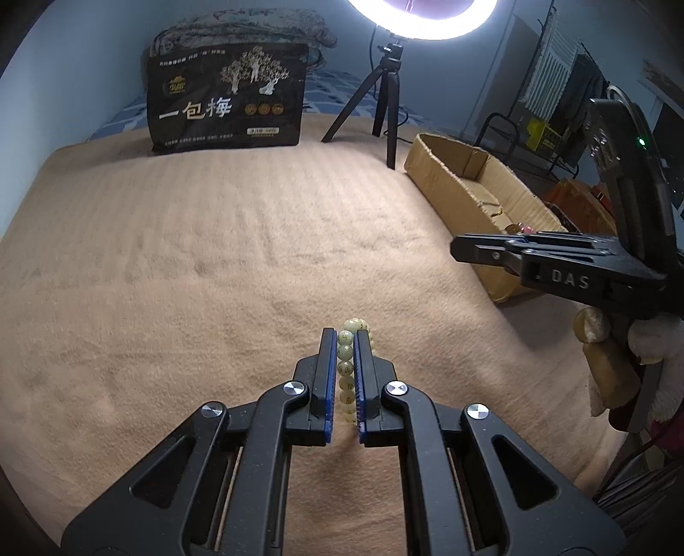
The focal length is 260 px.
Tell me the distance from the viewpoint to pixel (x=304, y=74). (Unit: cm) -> 30
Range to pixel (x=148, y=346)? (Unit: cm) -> 14
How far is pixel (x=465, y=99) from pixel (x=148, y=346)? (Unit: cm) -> 234
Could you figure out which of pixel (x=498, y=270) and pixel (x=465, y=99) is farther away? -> pixel (x=465, y=99)
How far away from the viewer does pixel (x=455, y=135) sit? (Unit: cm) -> 190
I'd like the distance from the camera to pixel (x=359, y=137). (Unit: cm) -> 44
